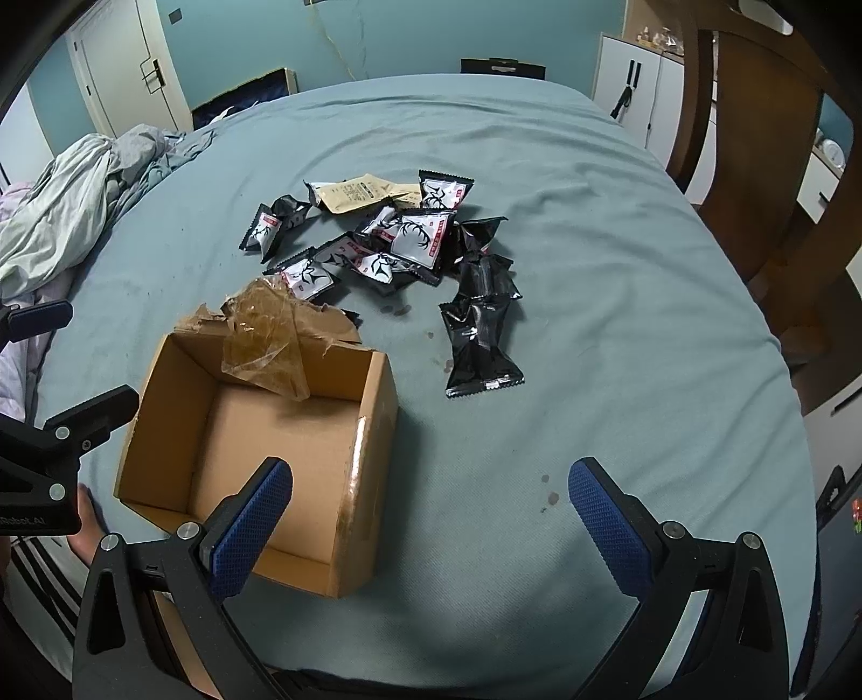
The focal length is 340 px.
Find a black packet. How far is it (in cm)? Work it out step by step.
Location: (474, 324)
Edge pixels: (470, 300), (485, 390)
Size in pixels = sqrt((485 - 470)**2 + (390 - 300)**2) = 91 px
Physical size ~ 6.6 cm
Distance from the camera = focal length * physical size / size in pixels = 340 * 6.6 / 91 = 24.7 cm
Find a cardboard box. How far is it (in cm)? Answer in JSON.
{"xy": [204, 426], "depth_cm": 22.1}
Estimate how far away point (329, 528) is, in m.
0.19
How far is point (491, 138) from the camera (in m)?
0.41
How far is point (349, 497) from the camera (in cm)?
14.4
